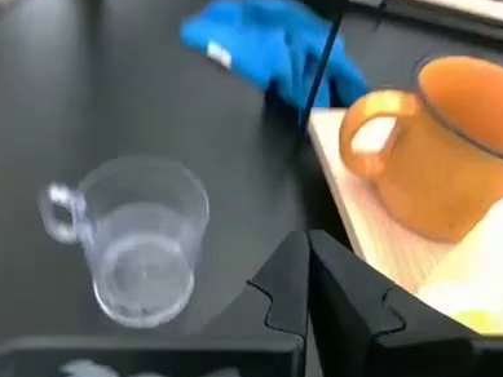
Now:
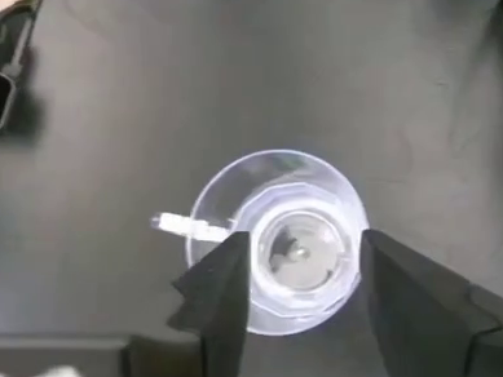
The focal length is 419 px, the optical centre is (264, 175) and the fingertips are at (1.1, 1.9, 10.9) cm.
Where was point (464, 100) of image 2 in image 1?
[272, 209]
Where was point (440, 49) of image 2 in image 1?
[257, 166]
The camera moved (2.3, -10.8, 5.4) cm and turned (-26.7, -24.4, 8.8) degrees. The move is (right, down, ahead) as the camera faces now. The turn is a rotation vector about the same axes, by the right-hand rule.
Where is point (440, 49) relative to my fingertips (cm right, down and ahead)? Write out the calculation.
Same point in image 1: (257, 166)
Lens distortion: small
Without the rotation = (257, 166) rotated by (26.7, 24.4, -8.8) degrees = (442, -76)
Disparity in y = -76 - 49 = -125 px
Pixels from centre = -76 - 175 = -251 px
Depth = (focal length · move down - pixels from centre · move ahead) / disparity = (419 · (-10.8) - (-251) · 5.4) / (-125) = (-4525.2 - (-1355.4)) / (-125) = -3169.8 / (-125) = 25.4 cm
Right of the camera = (x - centre x) · depth / focal length = (440 - 264) · 25.4 / 419 = 10.7 cm
Down from the camera = (y - centre y) · depth / focal length = (49 - 175) · 25.4 / 419 = -7.6 cm
From the fingertips = (right, down, depth) - fingertips = (10.7, -7.6, 25.4) - (1.1, 1.9, 10.9) = (9.6, -9.5, 14.5) cm
Between the fingers? no
